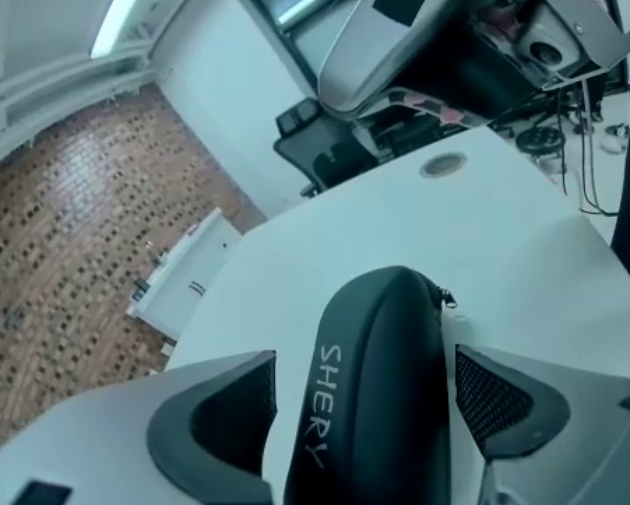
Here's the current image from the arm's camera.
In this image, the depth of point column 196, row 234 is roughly 1.6 m.
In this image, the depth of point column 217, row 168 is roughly 2.3 m.
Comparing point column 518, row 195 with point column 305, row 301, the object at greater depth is point column 305, row 301.
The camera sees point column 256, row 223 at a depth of 2.6 m.
